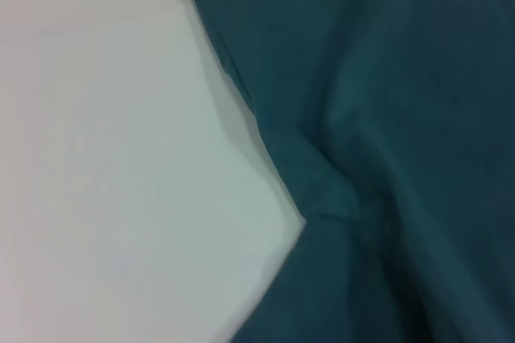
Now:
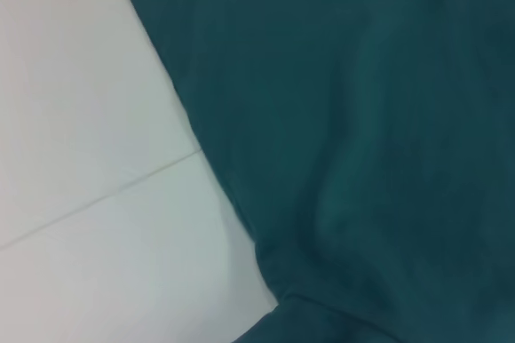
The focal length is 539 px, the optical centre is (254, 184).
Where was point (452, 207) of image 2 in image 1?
[483, 114]
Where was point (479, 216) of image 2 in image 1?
[513, 129]
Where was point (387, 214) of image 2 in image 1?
[407, 108]
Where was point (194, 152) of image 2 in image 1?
[179, 0]
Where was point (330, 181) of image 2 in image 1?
[345, 59]
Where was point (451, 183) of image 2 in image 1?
[485, 88]
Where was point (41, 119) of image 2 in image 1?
out of view
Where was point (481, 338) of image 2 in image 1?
[501, 261]
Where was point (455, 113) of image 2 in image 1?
[497, 16]
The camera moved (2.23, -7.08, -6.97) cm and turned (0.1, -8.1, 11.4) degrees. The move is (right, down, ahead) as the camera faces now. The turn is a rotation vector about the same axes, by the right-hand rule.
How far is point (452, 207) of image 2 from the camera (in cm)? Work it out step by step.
Same point in image 1: (483, 114)
Lens distortion: small
Corrected for the turn = (483, 114) rotated by (-0.1, 8.1, -11.4) degrees = (558, 55)
Disparity in y = 55 − 207 = -152 px
Pixels from centre = 55 − 184 = -129 px
Depth = (focal length × move down − pixels from centre × move ahead) ÷ disparity = (539 × (-7.08) − (-129) × (-6.97)) ÷ (-152) = (-3816.12 − 899.13) ÷ (-152) = -4715.25 ÷ (-152) = 31.0 cm
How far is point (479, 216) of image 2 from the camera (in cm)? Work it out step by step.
Same point in image 1: (513, 129)
Lens distortion: small
Corrected for the turn = (513, 129) rotated by (-0.1, 8.1, -11.4) degrees = (596, 63)
Disparity in y = 63 − 216 = -153 px
Pixels from centre = 63 − 184 = -121 px
Depth = (focal length × move down − pixels from centre × move ahead) ÷ disparity = (539 × (-7.08) − (-121) × (-6.97)) ÷ (-153) = (-3816.12 − 843.37) ÷ (-153) = -4659.49 ÷ (-153) = 30.5 cm
